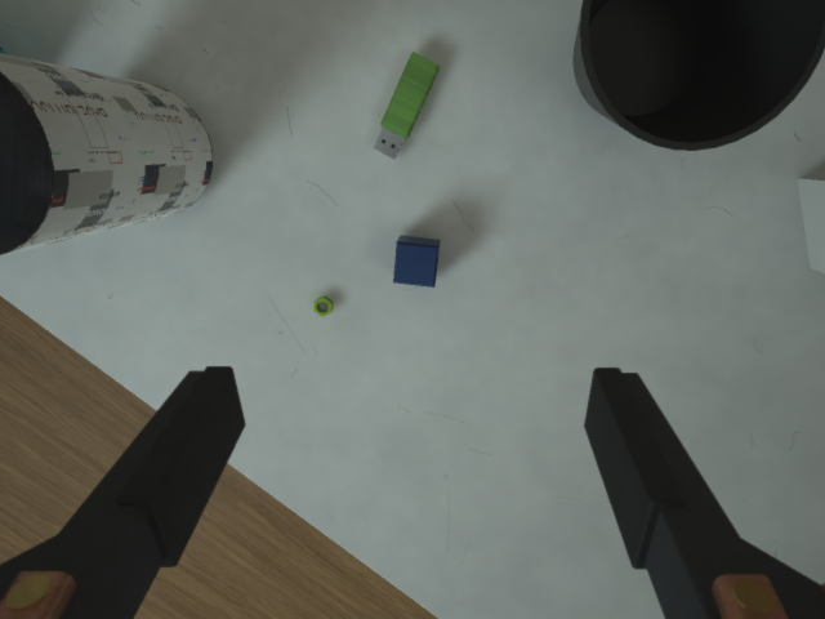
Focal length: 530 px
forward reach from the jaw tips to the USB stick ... 18.5 centimetres
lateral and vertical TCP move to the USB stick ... 1.2 centimetres to the left, 3.5 centimetres up
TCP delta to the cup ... 12.8 centimetres to the right, 5.3 centimetres up, 18.7 centimetres forward
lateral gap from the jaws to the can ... 11.9 centimetres to the left
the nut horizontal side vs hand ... left
